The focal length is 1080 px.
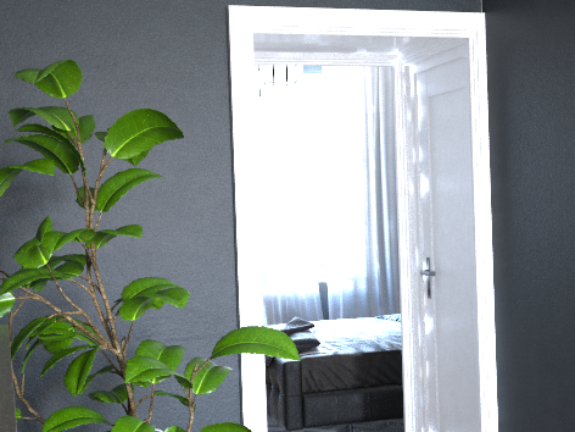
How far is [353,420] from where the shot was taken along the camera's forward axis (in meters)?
6.39

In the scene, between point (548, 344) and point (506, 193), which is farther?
point (506, 193)

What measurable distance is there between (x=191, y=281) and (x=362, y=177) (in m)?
5.12

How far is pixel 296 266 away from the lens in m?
9.22

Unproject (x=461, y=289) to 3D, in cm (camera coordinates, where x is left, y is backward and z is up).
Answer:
(-83, -512, -35)

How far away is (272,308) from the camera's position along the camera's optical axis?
29.9 feet

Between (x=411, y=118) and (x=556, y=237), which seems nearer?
(x=556, y=237)

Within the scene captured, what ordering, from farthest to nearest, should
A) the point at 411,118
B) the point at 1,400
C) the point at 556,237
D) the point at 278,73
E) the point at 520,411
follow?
the point at 278,73 → the point at 411,118 → the point at 520,411 → the point at 556,237 → the point at 1,400

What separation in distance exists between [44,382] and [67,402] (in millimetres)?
117

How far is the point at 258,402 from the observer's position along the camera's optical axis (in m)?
4.43

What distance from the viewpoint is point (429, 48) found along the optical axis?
5.19m

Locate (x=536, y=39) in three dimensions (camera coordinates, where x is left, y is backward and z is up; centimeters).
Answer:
(-99, -423, 70)

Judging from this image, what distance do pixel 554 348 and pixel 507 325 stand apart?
418 mm

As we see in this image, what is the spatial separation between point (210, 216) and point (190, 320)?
1.39 feet

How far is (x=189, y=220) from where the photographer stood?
440 centimetres

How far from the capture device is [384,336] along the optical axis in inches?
273

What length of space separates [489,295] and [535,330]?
0.40 metres

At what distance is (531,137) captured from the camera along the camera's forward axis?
169 inches

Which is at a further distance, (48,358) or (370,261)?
(370,261)

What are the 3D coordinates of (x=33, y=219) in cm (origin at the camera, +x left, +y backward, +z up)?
(97, -425, -1)

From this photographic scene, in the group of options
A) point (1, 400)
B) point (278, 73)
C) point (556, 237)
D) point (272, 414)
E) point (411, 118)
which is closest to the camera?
point (1, 400)

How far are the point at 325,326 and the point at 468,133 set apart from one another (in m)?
2.77

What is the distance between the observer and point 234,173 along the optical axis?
14.5 ft
